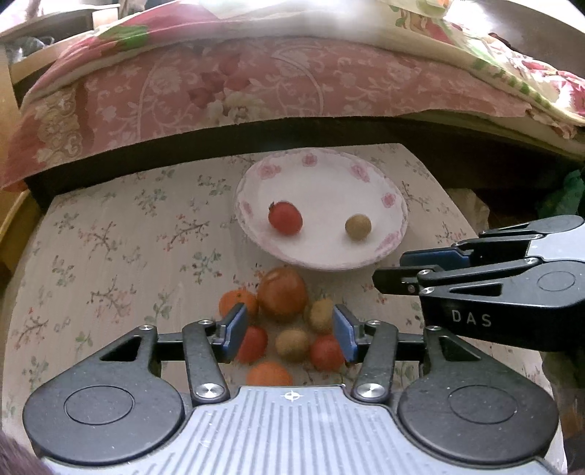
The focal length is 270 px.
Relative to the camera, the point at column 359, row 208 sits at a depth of 12.2 in.
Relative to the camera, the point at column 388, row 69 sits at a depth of 12.8 in.
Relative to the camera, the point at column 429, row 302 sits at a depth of 4.4 in.
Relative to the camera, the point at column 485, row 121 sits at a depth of 16.6 in.
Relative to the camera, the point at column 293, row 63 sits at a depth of 11.8 in.
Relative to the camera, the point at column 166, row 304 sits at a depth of 9.0 in.
